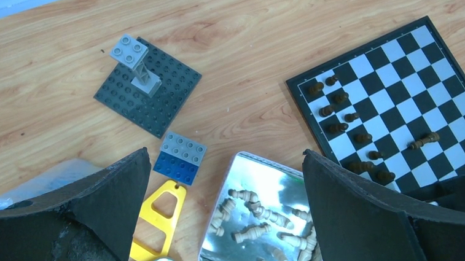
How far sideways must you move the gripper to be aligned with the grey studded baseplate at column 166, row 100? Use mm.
101 mm to the left.
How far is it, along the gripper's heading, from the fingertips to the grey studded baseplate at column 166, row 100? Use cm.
The grey studded baseplate at column 166, row 100: 22 cm.
